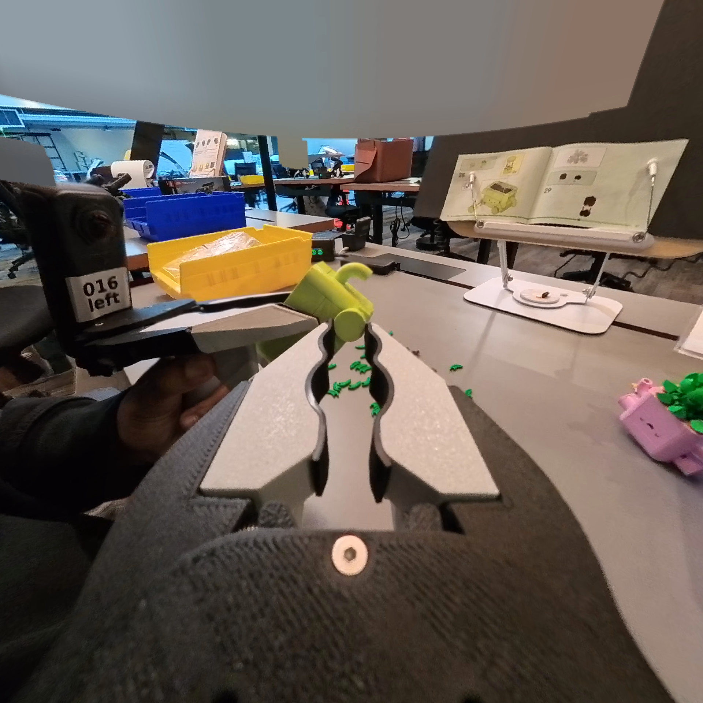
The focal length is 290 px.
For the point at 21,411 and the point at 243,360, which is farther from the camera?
the point at 21,411

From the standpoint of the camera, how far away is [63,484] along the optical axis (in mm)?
214

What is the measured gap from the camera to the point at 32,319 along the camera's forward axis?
87.8 cm

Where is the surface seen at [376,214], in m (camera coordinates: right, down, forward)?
(0.227, -1.239, 2.664)

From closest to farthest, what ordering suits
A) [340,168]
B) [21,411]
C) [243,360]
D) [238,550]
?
[238,550] → [243,360] → [21,411] → [340,168]

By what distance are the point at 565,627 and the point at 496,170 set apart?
56.0cm

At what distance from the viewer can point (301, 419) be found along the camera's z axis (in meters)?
0.081

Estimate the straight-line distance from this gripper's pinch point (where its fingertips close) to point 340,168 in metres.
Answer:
3.112

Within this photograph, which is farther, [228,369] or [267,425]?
[228,369]

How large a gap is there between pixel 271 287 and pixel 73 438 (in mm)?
465

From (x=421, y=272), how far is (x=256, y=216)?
82.6cm

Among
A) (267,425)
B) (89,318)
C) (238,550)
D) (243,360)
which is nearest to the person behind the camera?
(238,550)

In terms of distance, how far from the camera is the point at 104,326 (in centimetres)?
18.2

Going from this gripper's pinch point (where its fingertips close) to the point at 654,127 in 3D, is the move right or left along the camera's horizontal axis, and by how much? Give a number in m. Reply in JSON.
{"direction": "right", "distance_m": 0.358}

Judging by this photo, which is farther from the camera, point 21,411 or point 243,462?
point 21,411

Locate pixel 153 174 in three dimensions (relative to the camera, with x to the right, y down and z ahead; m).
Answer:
(-1.365, -1.223, 2.038)

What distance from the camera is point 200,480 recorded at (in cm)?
6.5

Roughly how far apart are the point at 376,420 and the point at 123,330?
17.5cm

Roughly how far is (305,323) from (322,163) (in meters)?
3.230

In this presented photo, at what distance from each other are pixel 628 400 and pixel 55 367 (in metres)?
2.346

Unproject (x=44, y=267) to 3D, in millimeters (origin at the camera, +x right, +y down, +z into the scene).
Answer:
(-183, -50, 176)

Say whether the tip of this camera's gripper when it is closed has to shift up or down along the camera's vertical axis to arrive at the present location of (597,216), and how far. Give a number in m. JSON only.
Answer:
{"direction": "up", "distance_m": 0.161}

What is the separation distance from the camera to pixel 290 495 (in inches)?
2.69

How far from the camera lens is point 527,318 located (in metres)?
0.492

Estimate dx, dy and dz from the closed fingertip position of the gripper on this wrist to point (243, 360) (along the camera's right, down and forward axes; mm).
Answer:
(-63, 20, 20)

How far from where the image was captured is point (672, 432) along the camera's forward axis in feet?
0.777

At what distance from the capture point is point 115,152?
4745mm
